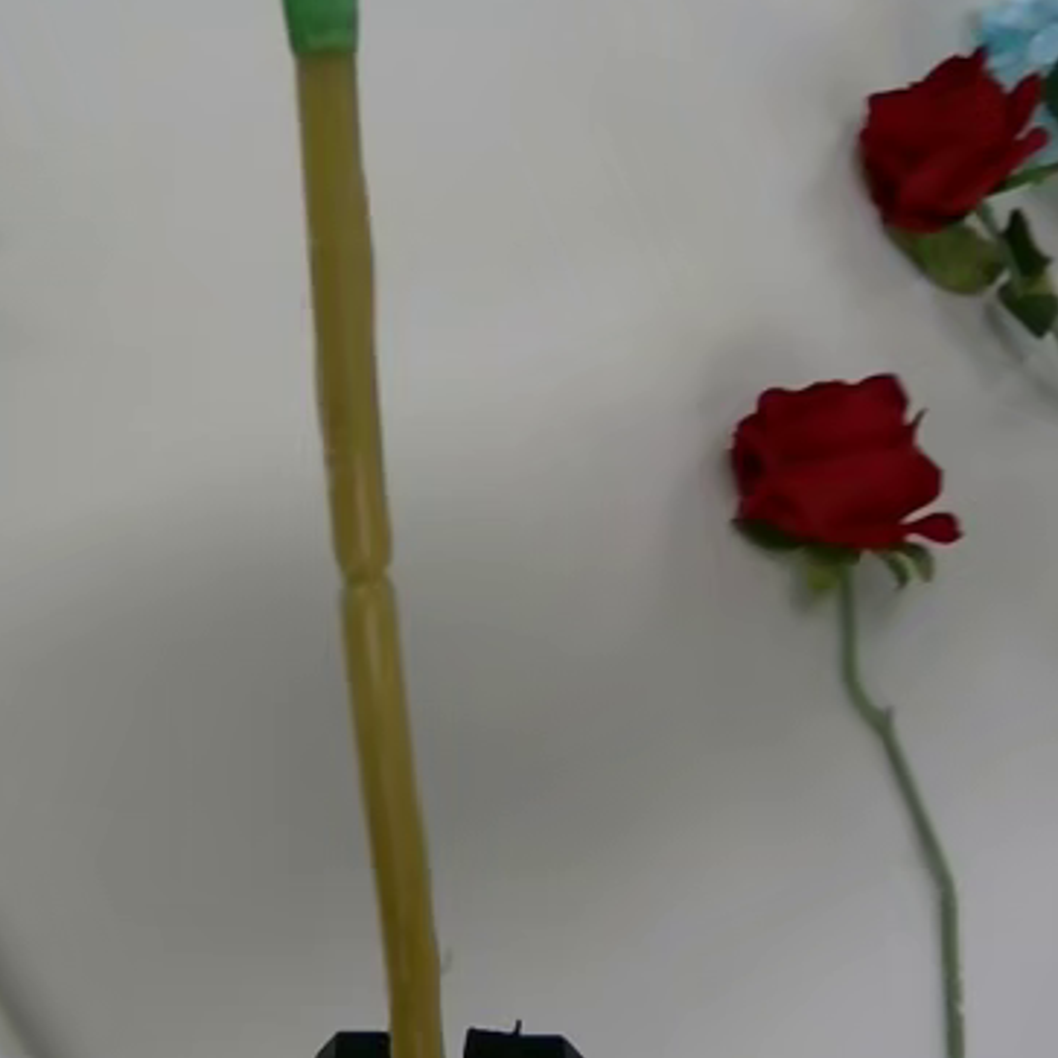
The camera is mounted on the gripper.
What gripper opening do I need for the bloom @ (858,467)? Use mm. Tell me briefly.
To fit around the bloom @ (858,467), the fingers should spread 72mm.

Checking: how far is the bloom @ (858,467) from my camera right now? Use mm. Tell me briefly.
Measured from the camera, the bloom @ (858,467) is 415mm away.

